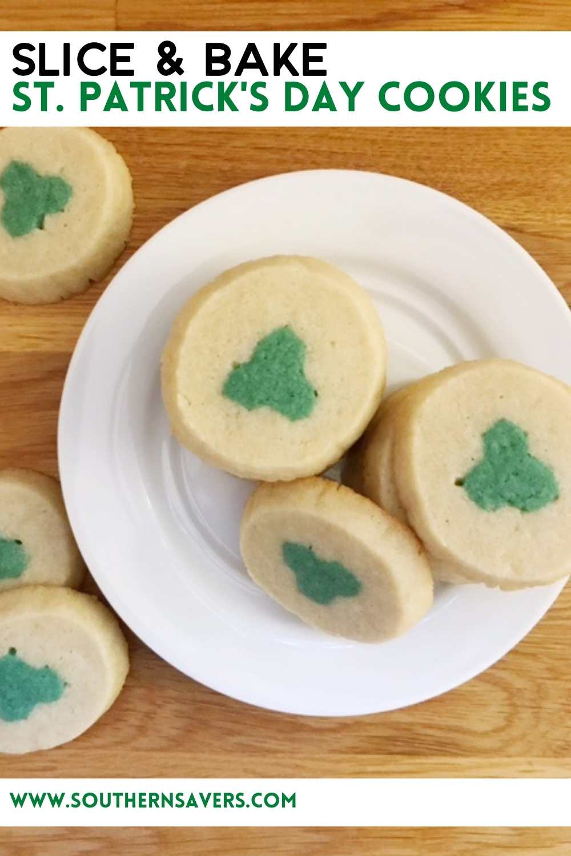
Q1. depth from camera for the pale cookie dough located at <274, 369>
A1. I'd say 28.9 centimetres.

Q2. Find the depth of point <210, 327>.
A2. Roughly 29.2 centimetres.

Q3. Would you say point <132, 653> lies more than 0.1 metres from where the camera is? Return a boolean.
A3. True

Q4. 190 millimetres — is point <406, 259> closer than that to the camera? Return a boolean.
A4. False

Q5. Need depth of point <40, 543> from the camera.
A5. Depth: 34.0 centimetres.

